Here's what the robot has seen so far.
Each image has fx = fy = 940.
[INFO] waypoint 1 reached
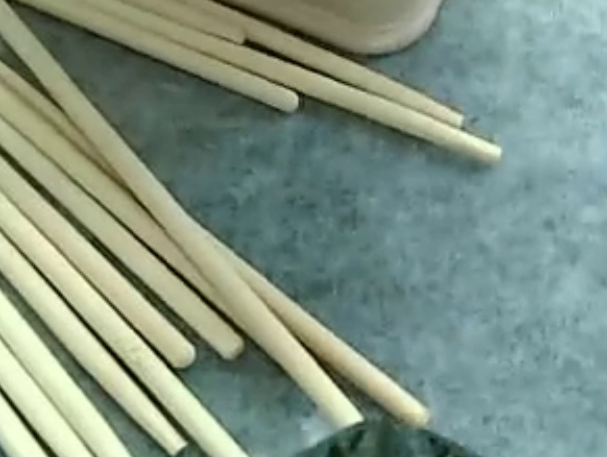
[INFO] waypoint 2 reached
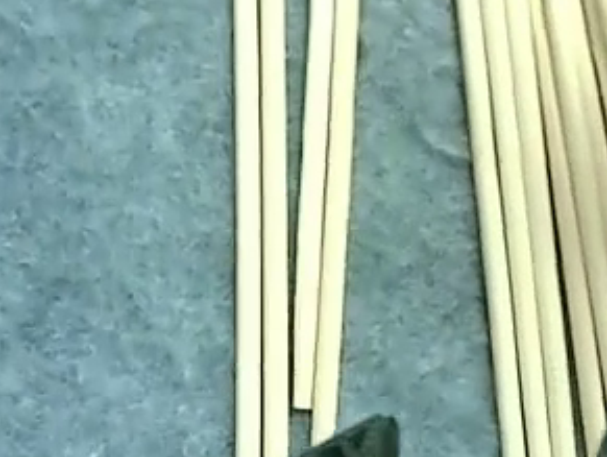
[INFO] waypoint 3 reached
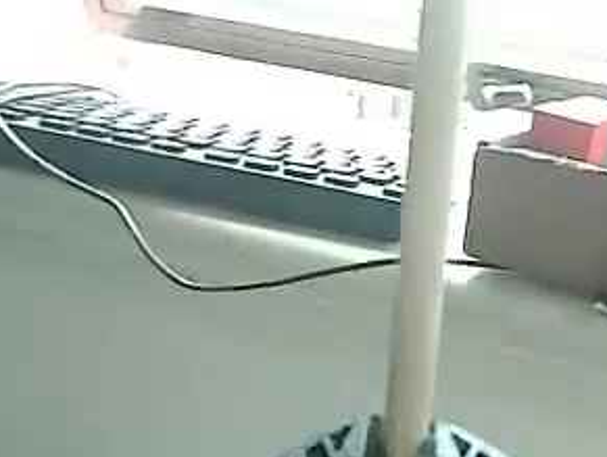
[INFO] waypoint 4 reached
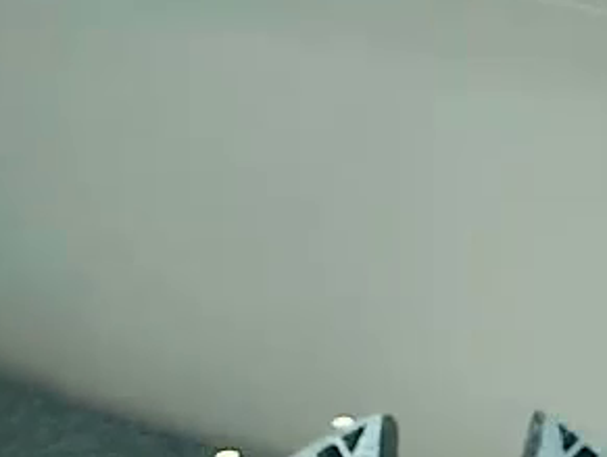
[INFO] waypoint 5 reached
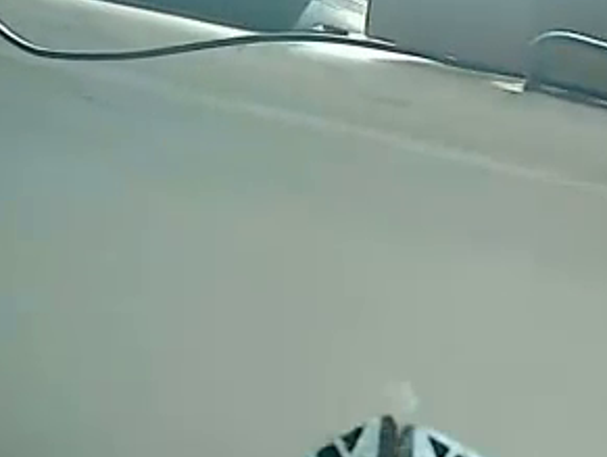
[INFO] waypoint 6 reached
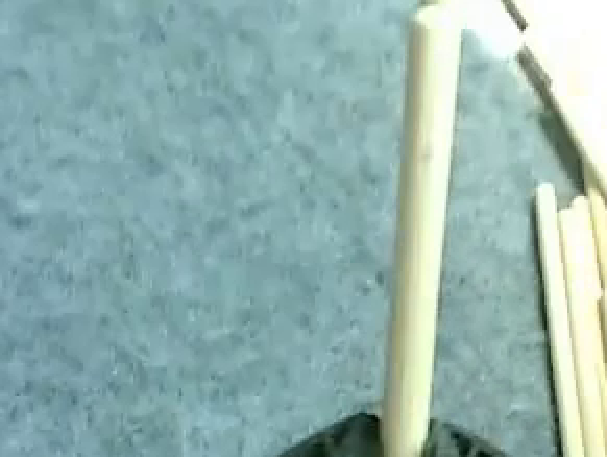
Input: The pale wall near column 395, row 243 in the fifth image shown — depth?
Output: 0.376 m
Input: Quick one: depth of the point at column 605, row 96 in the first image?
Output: 0.246 m
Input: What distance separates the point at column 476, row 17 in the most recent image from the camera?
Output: 0.297 m
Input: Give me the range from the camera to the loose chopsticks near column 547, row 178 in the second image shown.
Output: 0.222 m
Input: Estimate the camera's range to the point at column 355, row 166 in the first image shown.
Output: 0.234 m
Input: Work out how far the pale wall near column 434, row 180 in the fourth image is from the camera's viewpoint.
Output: 0.345 m
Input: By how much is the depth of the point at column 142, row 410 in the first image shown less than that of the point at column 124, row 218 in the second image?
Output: 0.031 m
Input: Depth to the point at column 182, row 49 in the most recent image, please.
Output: 0.293 m
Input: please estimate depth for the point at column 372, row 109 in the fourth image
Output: 0.342 m
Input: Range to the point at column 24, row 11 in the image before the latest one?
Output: 0.384 m
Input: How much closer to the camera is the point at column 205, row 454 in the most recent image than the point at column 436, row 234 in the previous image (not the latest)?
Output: 0.124 m
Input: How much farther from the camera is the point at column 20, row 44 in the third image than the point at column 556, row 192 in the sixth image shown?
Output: 0.624 m
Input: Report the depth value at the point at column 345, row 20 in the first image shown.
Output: 0.246 m
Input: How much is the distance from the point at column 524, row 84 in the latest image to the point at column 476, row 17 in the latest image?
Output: 0.028 m
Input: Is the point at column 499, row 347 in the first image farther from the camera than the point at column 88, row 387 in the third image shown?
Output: no
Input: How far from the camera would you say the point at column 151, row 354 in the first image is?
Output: 0.207 m
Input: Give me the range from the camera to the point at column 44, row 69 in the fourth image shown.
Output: 0.401 m
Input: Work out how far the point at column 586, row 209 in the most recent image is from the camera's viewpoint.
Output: 0.264 m
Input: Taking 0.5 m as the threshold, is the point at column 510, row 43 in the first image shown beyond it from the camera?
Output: no
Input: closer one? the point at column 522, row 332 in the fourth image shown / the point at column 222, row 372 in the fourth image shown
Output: the point at column 522, row 332 in the fourth image shown
